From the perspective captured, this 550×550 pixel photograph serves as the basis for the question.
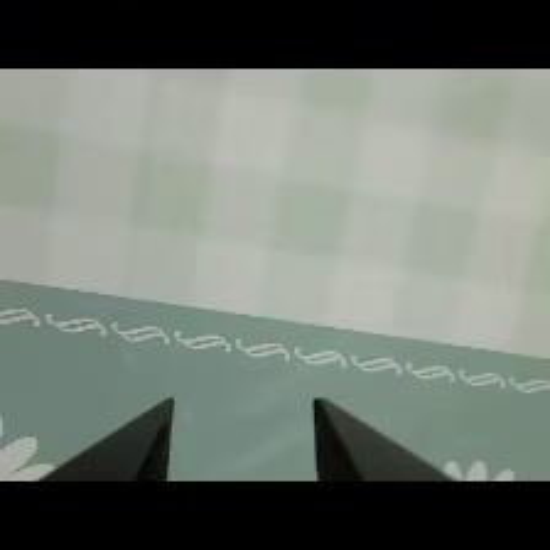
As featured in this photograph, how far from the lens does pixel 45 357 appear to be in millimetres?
319

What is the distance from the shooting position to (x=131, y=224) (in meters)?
0.314

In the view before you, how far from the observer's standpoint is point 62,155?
302 mm

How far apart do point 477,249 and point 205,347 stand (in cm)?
17.6

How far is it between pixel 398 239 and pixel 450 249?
3.3 cm

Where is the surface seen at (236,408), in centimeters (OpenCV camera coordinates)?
(-0.1, 6.3, 34.0)

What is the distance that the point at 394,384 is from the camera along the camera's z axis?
1.150 feet

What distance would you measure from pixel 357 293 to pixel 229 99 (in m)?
0.133

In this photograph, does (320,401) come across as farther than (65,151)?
No

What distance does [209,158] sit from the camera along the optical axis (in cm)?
31.2

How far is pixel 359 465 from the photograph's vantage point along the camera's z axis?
147 millimetres

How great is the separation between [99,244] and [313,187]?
12.5cm

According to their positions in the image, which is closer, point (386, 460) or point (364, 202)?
point (386, 460)

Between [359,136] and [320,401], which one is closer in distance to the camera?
[320,401]

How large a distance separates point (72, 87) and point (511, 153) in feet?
0.831

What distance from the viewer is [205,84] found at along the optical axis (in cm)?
30.4

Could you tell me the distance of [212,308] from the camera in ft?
1.077

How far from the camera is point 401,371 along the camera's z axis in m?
0.350

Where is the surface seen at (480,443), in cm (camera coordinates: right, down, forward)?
(15.7, 9.0, 36.7)

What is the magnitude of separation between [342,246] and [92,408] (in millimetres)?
175

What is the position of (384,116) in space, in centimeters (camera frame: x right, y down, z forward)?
(8.3, -10.7, 32.0)
